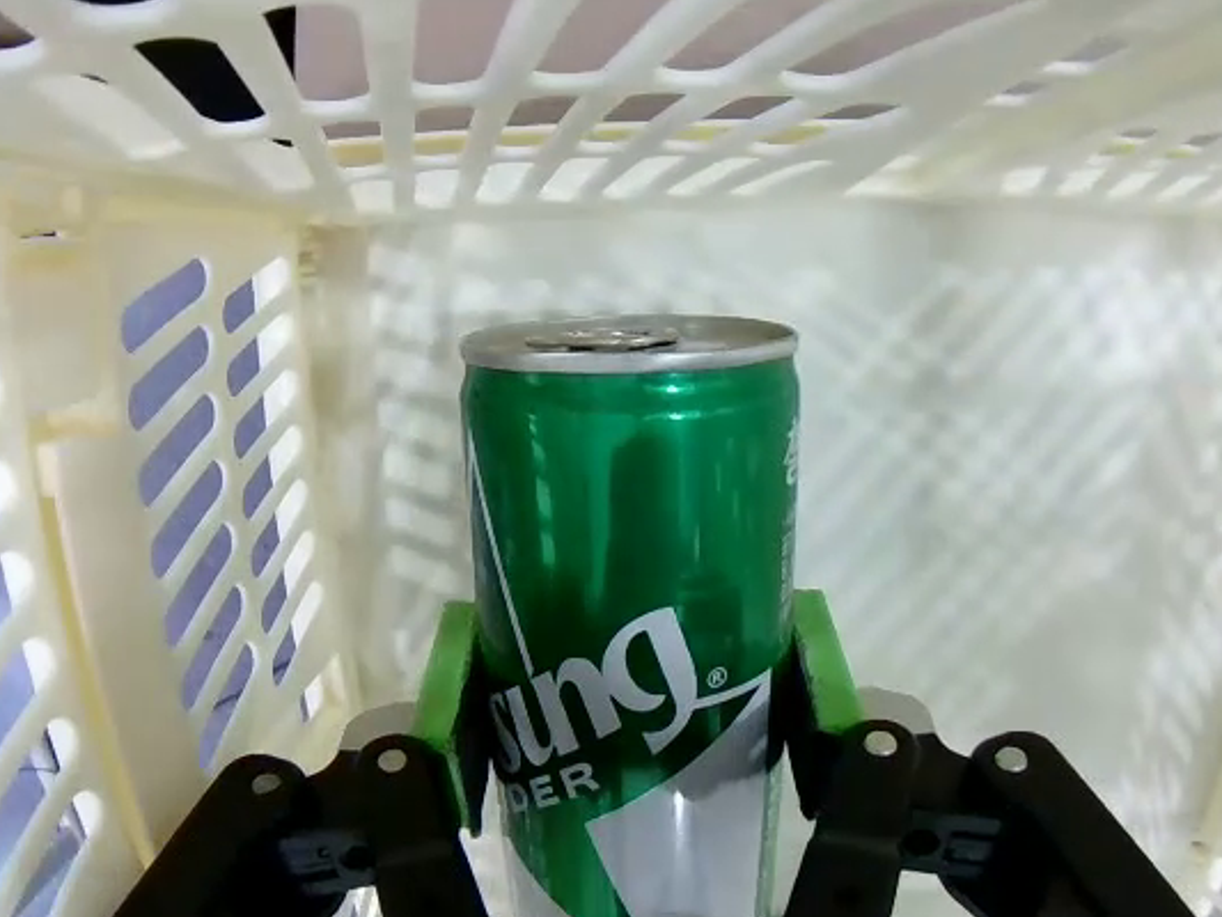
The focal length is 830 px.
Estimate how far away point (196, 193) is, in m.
0.109
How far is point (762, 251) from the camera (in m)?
0.165
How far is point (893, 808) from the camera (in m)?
0.087
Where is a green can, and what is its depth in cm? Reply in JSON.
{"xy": [631, 441], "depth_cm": 10.6}
